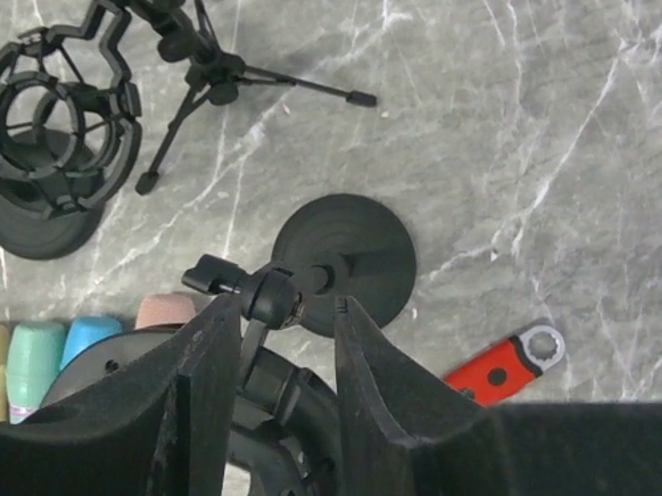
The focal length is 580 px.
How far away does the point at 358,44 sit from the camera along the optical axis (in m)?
0.445

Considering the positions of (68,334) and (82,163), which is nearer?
(82,163)

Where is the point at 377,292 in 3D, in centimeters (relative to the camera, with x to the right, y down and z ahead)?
(3.4, 3.3, 42.9)

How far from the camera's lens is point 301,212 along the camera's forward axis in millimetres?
440

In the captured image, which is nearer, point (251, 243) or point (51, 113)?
point (51, 113)

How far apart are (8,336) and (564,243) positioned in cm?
44.4

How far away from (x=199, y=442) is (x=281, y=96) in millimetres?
389

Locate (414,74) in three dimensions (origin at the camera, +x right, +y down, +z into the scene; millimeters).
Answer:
(64, -133, 441)

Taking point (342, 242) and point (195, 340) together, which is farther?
point (342, 242)

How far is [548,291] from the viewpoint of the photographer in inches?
16.96

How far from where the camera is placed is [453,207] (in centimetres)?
43.8

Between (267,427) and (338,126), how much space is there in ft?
1.042

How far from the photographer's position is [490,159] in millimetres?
435

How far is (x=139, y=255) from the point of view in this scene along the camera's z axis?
46.3 cm

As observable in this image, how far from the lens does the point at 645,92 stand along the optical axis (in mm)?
424

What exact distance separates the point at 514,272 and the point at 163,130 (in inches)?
11.66

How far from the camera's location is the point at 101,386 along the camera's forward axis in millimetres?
86

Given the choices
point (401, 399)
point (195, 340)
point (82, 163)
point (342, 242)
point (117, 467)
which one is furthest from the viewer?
point (342, 242)

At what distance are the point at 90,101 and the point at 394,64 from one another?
248mm

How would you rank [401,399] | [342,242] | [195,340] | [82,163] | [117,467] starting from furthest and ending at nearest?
[342,242]
[82,163]
[195,340]
[401,399]
[117,467]

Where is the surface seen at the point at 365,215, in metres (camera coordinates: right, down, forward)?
(0.025, -0.024, 0.432)

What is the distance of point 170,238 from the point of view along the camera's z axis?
0.461 m

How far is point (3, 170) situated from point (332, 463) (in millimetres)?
225
